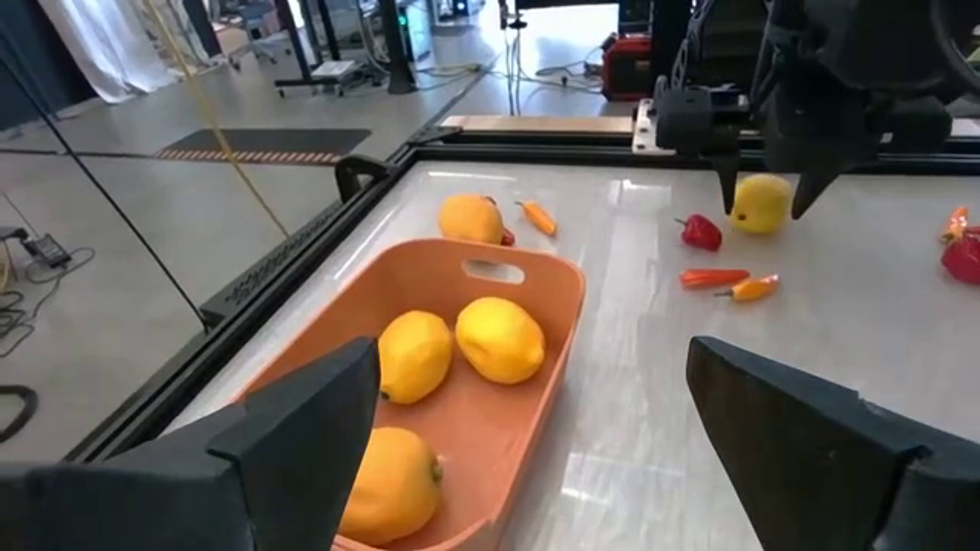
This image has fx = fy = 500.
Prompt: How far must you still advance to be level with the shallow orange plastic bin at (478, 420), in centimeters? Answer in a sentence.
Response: Along where the gripper points, the separation between its tips and the shallow orange plastic bin at (478, 420) is 17.2 centimeters.

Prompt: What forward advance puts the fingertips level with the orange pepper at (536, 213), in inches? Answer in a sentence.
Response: The remaining forward travel before the fingers are even with the orange pepper at (536, 213) is 15.8 inches.

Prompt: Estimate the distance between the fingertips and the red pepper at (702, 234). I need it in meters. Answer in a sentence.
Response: The distance from the fingertips to the red pepper at (702, 234) is 0.376 meters.

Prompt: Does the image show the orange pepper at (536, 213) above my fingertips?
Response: Yep.

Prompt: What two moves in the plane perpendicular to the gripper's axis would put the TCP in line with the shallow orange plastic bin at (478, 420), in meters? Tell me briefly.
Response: Shift 0.021 meters left and 0.138 meters down.

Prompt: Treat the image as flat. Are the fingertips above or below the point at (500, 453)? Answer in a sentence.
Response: The fingertips appear above the point at (500, 453) in the image.

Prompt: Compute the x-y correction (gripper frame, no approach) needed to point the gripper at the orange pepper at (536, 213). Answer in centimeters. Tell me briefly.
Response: Shift 3.2 centimeters right and 5.3 centimeters down.

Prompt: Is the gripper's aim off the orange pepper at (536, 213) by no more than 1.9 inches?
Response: Nope

